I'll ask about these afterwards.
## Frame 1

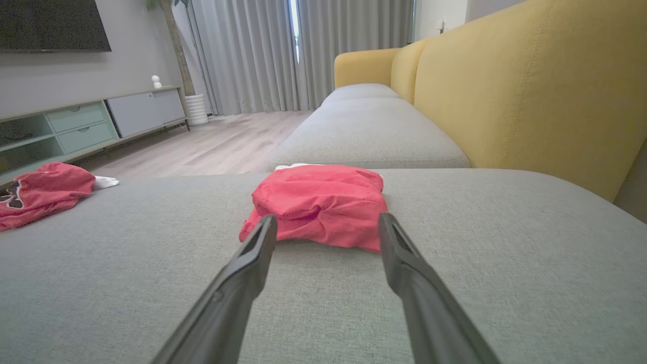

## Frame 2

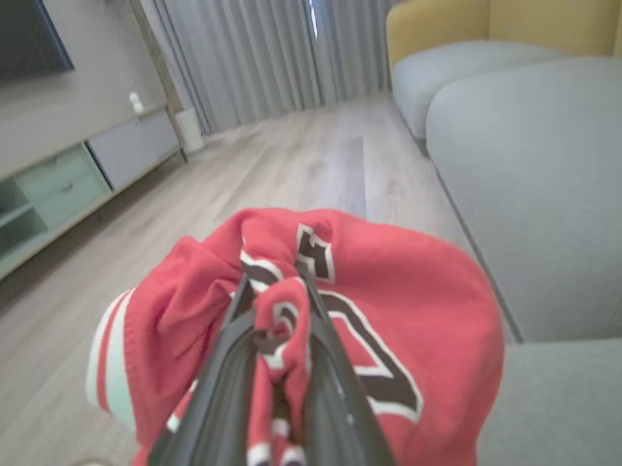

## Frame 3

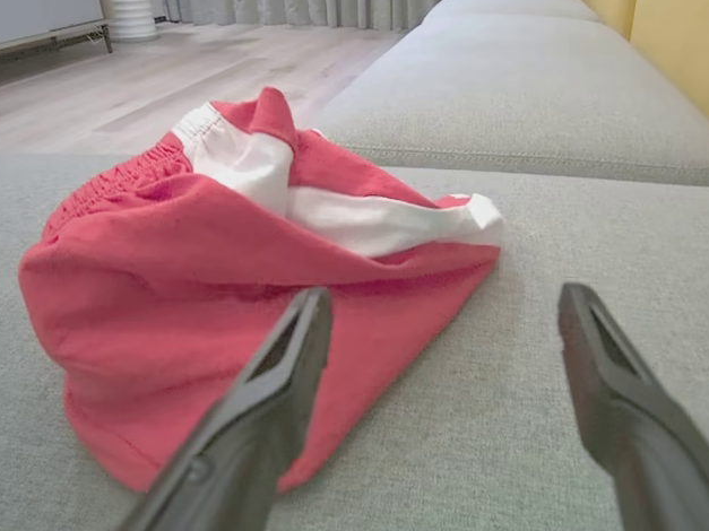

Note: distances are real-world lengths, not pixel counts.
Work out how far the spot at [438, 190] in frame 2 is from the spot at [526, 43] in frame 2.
Approximately 102.8 cm.
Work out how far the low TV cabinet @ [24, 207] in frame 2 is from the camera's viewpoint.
131.1 cm, roughly.
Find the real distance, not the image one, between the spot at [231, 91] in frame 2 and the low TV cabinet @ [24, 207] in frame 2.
approx 248.6 cm
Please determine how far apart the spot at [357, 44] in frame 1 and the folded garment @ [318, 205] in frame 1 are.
Approximately 363.2 cm.
